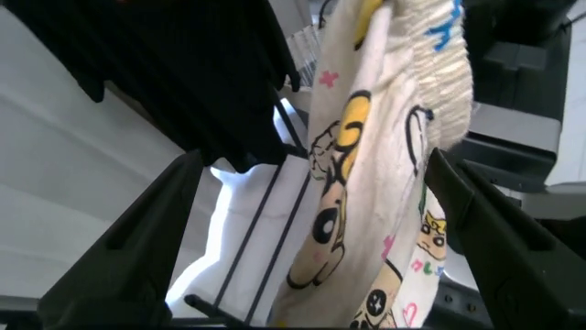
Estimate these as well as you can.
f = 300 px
point (x=182, y=142) or point (x=206, y=279) in front:
point (x=182, y=142)
point (x=97, y=179) or point (x=35, y=18) nearer camera:
point (x=35, y=18)
distance camera to point (x=295, y=140) (cm):
122.9
measured depth of point (x=519, y=148) (cm):
39.1
lens-to-point (x=70, y=183) distance (cm):
72.6
